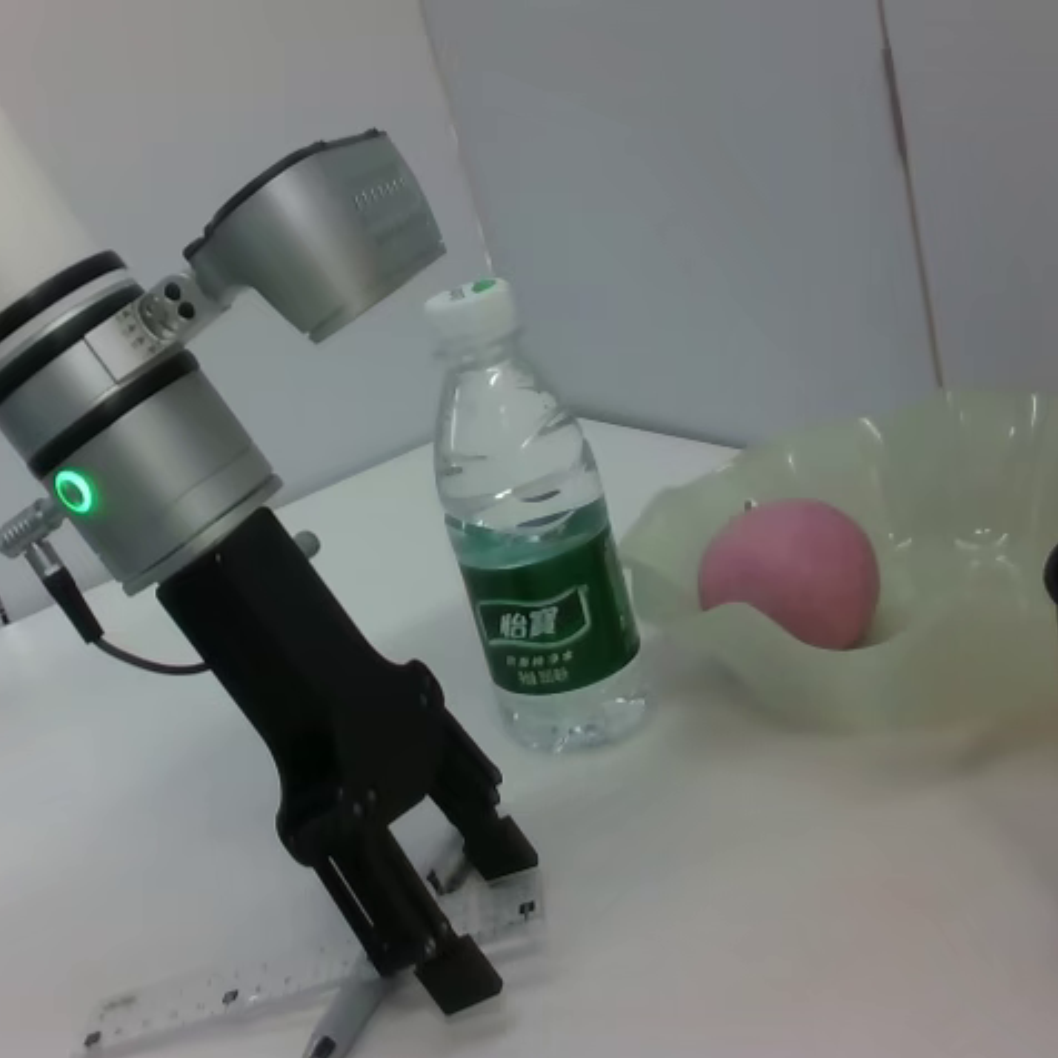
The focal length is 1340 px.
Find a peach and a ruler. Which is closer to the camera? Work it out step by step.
Peach: pixel (790, 574), depth ~ 50.0 cm
Ruler: pixel (278, 994), depth ~ 42.9 cm
Depths: 42.9 < 50.0
Closer: ruler
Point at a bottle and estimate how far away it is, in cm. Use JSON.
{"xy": [534, 567], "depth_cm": 48.7}
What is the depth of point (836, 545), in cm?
50.3
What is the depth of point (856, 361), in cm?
66.3
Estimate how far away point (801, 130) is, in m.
0.64
